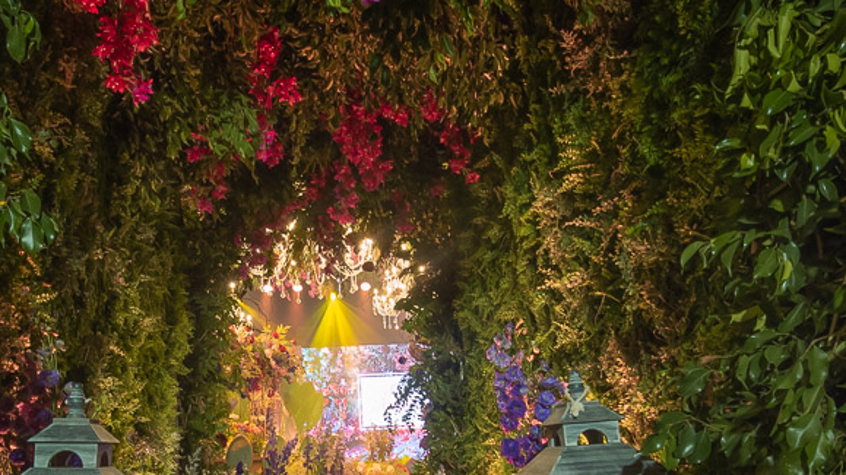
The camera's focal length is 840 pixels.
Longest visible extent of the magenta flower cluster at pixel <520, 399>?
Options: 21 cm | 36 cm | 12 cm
36 cm

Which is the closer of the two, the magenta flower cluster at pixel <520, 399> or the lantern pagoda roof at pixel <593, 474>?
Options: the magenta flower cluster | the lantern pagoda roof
the lantern pagoda roof

